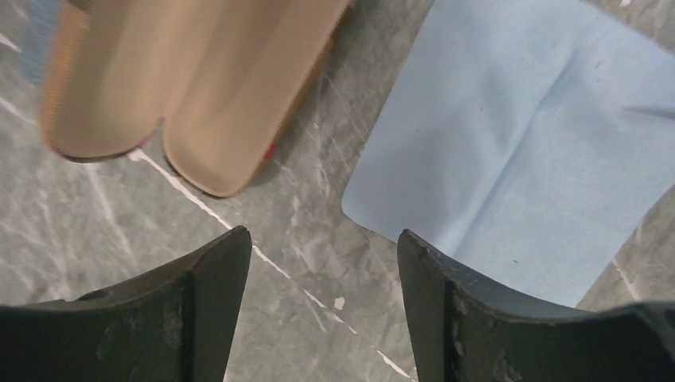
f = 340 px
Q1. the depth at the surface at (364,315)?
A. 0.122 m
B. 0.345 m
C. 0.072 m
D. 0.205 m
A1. D

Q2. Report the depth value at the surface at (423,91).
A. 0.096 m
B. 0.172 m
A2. B

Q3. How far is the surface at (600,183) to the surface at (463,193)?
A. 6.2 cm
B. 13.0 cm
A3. A

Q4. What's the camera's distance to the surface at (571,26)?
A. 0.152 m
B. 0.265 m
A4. A

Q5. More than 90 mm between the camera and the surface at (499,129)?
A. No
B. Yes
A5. B

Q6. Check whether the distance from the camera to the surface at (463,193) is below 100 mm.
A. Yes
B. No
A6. B

